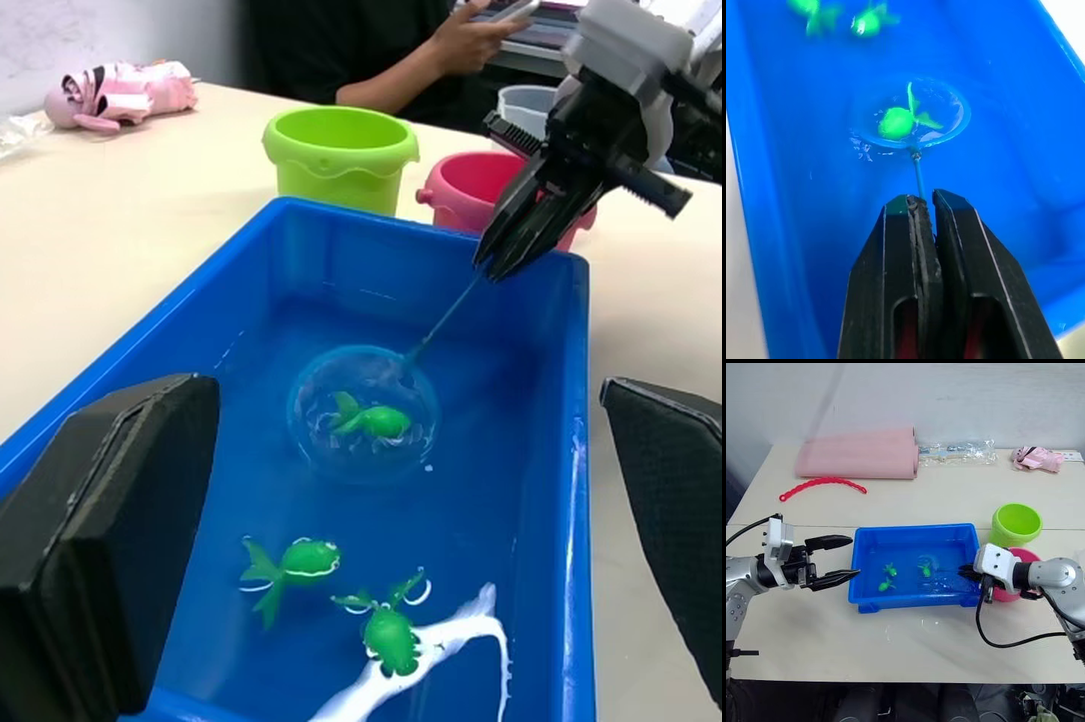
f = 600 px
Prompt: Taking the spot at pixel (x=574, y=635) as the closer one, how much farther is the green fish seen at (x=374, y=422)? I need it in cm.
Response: Behind the spot at pixel (x=574, y=635), at a greater camera distance, sits the green fish seen at (x=374, y=422), by 12.3 cm.

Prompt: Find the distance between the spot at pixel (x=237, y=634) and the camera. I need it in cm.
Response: Relative to the camera, the spot at pixel (x=237, y=634) sits at a depth of 21.2 cm.

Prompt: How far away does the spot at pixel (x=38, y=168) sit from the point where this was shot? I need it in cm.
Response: Measured from the camera, the spot at pixel (x=38, y=168) is 57.5 cm away.

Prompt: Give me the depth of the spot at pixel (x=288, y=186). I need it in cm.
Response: The estimated depth of the spot at pixel (x=288, y=186) from the camera is 43.4 cm.

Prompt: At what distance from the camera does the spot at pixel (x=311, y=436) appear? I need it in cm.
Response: The spot at pixel (x=311, y=436) appears at a camera distance of 28.5 cm.

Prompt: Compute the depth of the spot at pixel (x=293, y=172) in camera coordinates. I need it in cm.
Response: The distance between the lens and the spot at pixel (x=293, y=172) is 41.8 cm.

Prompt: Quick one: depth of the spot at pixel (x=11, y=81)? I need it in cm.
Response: The spot at pixel (x=11, y=81) has a depth from the camera of 66.1 cm.

